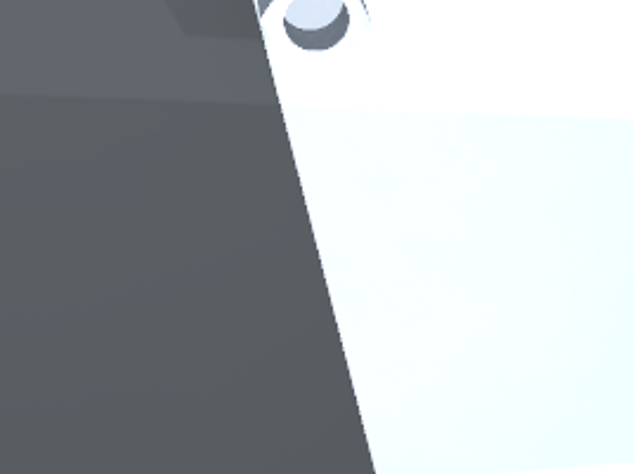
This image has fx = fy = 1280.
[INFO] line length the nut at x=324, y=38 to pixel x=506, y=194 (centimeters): 4.1
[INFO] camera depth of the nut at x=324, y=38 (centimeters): 17.3
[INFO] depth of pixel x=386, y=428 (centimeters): 22.0
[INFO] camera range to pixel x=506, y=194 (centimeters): 19.5
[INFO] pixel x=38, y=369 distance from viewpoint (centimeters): 20.4
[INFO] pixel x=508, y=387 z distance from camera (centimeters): 21.8
